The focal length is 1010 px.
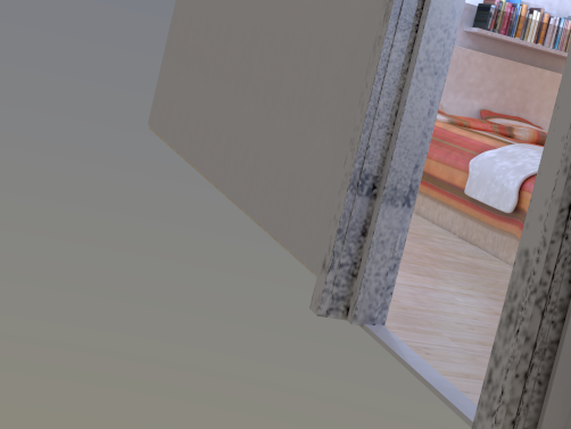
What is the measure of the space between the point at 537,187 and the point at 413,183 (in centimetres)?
91

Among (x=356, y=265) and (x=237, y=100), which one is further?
(x=237, y=100)

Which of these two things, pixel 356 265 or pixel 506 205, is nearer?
pixel 356 265

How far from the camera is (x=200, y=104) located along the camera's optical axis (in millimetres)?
5279

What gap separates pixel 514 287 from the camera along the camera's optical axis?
1822mm

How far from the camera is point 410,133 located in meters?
2.65

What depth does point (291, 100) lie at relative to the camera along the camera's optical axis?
3.84m

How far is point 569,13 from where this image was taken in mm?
7271

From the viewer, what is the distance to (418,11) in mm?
2619

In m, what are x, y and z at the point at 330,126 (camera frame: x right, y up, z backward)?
(0.15, 0.29, -3.39)

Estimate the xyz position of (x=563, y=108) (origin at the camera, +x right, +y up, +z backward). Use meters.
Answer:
(0.50, 0.19, -1.76)

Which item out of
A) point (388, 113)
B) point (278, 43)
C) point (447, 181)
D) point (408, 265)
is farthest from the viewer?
point (447, 181)

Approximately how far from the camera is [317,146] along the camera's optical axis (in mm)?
3474

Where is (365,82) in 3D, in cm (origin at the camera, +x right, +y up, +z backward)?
(21, 35, -269)

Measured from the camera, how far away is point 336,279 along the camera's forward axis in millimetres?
2718

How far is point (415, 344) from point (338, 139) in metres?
0.89

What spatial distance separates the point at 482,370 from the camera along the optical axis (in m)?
2.53

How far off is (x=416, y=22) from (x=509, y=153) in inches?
82.5

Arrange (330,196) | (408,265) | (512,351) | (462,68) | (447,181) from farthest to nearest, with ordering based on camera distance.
(462,68)
(447,181)
(408,265)
(330,196)
(512,351)

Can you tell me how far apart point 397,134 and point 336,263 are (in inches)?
15.0

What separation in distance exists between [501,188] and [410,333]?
5.84 ft

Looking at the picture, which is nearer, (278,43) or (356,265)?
(356,265)

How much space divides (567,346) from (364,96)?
3.41 ft
